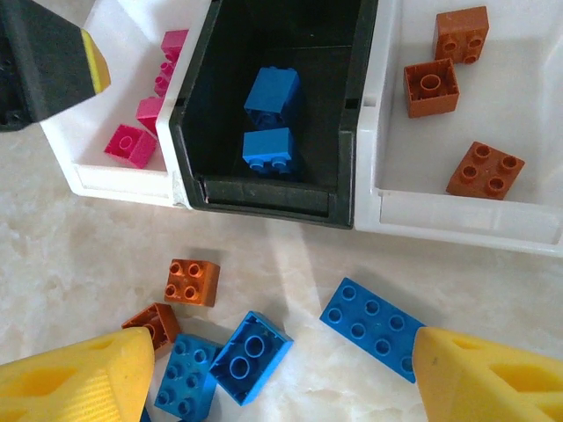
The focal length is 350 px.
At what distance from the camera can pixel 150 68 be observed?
0.347 metres

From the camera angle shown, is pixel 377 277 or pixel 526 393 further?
pixel 377 277

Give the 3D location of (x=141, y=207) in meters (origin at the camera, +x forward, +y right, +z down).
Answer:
(0.309, -0.126, -0.007)

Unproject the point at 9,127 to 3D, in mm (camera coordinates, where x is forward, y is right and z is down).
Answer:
(168, -134, -43)

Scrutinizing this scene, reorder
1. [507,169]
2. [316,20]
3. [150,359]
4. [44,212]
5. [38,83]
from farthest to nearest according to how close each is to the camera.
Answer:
[44,212] → [316,20] → [507,169] → [38,83] → [150,359]

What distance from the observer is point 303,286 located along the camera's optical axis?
0.799 feet

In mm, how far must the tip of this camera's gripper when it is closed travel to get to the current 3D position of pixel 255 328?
141

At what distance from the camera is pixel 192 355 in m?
0.230

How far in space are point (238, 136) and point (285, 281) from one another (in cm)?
12.6

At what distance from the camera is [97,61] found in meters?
0.200

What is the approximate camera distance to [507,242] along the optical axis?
0.610 ft

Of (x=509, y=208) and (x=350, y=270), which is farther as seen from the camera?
(x=350, y=270)

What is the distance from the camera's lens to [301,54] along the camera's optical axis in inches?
12.01

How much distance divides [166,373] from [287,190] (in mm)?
145

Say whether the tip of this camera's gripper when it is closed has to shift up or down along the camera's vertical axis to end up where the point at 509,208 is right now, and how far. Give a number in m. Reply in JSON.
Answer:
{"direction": "up", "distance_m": 0.038}

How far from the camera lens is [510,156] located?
0.676 ft

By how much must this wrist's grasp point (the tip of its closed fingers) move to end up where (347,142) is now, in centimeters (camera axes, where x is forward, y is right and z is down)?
(9.3, 3.5, -7.4)

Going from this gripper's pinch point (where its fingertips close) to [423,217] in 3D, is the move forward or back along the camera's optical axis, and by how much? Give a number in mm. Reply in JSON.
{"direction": "forward", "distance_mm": 103}

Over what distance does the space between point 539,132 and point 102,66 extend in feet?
0.928

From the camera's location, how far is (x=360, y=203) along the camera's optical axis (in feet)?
0.666

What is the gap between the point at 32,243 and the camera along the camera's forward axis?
1.095 feet

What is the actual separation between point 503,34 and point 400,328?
0.740ft

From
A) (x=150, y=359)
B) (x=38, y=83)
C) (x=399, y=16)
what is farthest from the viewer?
(x=399, y=16)

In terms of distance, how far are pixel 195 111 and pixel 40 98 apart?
0.088 meters

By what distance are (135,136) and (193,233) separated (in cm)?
10.7

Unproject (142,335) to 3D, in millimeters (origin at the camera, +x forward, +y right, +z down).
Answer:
(87, -35, 30)

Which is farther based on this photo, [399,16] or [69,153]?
[69,153]
